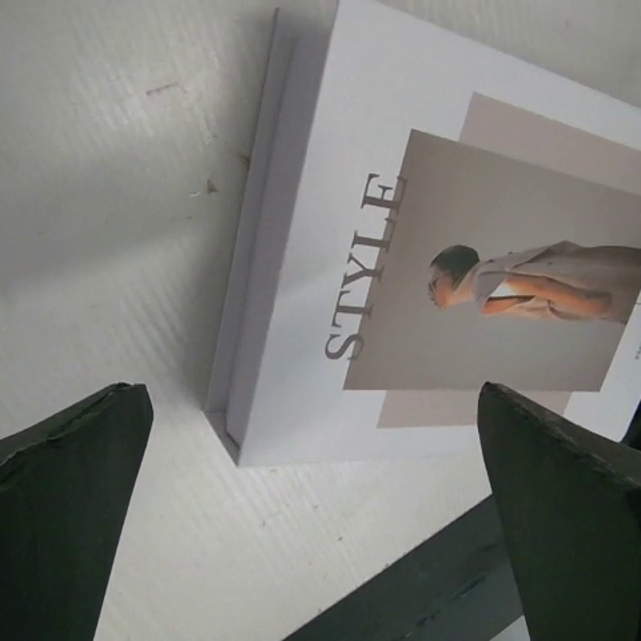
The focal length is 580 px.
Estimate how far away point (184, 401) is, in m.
0.23
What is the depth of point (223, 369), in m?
0.23
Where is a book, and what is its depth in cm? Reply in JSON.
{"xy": [482, 207], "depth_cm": 21.3}
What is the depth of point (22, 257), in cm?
18.7
